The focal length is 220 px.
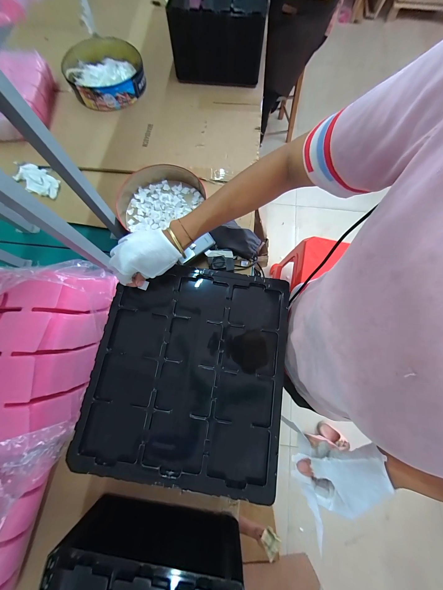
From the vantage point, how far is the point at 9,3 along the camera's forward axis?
0.282m

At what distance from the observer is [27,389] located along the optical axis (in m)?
0.363

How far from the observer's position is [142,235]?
374mm

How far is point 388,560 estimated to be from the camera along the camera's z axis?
45.76 inches

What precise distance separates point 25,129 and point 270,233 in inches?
57.26

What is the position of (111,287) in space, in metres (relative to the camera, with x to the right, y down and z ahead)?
(-0.255, -0.018, 0.501)

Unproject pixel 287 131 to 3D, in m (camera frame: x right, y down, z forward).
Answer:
(0.506, -1.261, 1.655)

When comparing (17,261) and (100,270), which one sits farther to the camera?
(17,261)

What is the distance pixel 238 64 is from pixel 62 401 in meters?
1.208

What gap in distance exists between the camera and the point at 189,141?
82.3 centimetres

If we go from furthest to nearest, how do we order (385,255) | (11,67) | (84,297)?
(11,67), (84,297), (385,255)

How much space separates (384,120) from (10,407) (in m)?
0.624

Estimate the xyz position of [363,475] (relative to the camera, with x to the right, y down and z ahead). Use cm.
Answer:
(19.3, 24.5, 29.1)

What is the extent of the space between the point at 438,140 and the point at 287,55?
137.9cm

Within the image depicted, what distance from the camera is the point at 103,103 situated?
0.816 meters

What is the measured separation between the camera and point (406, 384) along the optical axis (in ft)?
0.608

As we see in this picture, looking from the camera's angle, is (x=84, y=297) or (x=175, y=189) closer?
(x=84, y=297)

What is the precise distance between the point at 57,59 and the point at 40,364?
4.649 feet

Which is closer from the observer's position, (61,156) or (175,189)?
(61,156)

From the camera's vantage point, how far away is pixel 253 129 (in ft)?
2.730

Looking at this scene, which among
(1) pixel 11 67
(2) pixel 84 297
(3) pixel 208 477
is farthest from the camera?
(1) pixel 11 67

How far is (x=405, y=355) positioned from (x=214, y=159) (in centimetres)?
82.3

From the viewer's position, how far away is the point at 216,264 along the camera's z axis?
0.635 metres
